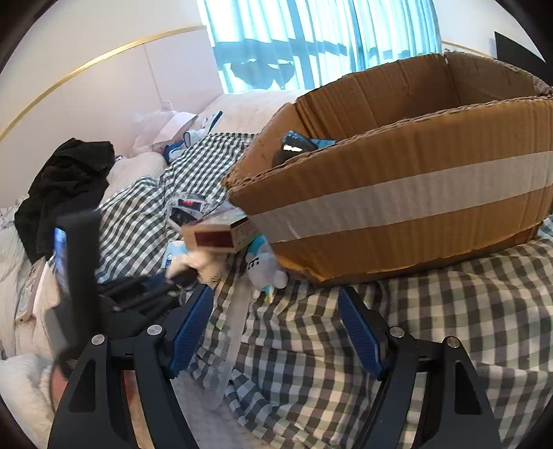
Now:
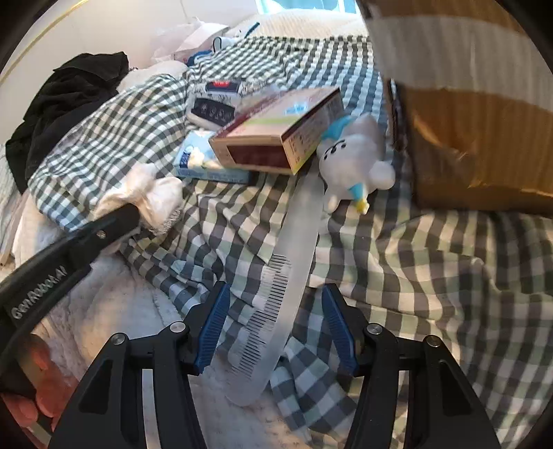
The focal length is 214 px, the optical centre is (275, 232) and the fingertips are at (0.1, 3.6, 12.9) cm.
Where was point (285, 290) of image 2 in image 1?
[230, 344]
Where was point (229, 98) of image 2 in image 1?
[194, 213]
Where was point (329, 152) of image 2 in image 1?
[250, 265]
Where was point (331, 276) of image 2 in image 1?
[254, 335]
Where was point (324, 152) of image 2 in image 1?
[248, 263]
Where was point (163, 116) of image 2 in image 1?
[149, 223]
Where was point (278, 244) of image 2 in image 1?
[227, 319]
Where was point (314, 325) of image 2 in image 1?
[248, 363]
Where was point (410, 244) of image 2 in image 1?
[303, 313]
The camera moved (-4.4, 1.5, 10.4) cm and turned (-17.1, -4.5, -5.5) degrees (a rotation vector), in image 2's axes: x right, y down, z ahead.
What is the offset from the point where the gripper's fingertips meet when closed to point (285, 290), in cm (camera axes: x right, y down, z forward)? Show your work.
Match in image 1: (230, 344)
Lens distortion: too large to triangulate
Estimated depth ≈ 12.5 cm
Right of the camera = (x - centre x) × depth / focal length = (285 - 275) × 12.5 / 214 = 0.6 cm
Down from the camera = (y - centre y) × depth / focal length = (290 - 232) × 12.5 / 214 = 3.4 cm
From the fingertips = (right, down, depth) - fingertips = (0.6, 3.4, 12.5) - (0.1, 3.6, 12.9) = (0.5, -0.2, -0.4) cm
Would closing now pinch that exact spot? yes
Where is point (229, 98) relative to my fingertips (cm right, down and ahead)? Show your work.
Match in image 1: (194, 213)
Lens distortion: too large to triangulate
Estimated depth ≈ 20.1 cm
Right of the camera ≈ -5.2 cm
Down from the camera ≈ -14.8 cm
From the fingertips = (right, down, depth) - fingertips = (-5.2, -14.8, 20.1) - (0.1, 3.6, 12.9) = (-5.3, -18.4, 7.2) cm
Would closing now pinch that exact spot? no
